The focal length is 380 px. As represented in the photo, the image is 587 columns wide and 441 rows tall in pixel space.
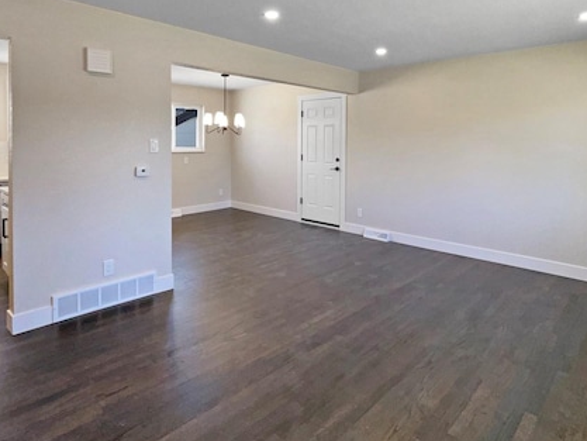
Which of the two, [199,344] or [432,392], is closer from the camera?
[432,392]

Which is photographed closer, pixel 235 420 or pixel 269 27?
pixel 235 420

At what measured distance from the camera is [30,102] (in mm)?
2693

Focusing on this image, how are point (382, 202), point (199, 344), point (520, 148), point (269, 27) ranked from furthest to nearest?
point (382, 202) > point (520, 148) > point (269, 27) > point (199, 344)

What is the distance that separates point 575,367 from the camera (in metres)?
2.54

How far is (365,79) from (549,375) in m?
4.42

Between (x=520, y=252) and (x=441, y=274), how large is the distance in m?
1.07

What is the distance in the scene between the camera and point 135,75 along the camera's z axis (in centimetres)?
317

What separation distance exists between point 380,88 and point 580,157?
2639 mm

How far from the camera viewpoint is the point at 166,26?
3.25 m

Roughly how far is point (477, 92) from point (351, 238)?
8.67ft

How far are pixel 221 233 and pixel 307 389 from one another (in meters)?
3.96

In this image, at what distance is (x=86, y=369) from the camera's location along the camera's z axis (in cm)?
249

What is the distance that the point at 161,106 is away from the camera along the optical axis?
334 cm

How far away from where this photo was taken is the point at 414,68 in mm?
4971

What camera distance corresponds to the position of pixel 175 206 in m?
7.32

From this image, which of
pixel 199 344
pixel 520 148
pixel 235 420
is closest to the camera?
pixel 235 420

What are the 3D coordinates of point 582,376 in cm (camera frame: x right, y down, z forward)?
(178, 94, 244)

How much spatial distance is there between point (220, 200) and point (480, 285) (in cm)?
557

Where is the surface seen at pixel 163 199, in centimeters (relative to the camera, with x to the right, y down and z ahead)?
(-122, -23, 355)

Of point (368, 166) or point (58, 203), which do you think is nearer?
point (58, 203)

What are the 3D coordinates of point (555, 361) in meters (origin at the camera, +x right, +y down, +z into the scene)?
(1.73, 0.90, 2.60)

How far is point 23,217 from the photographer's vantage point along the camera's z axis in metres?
2.80
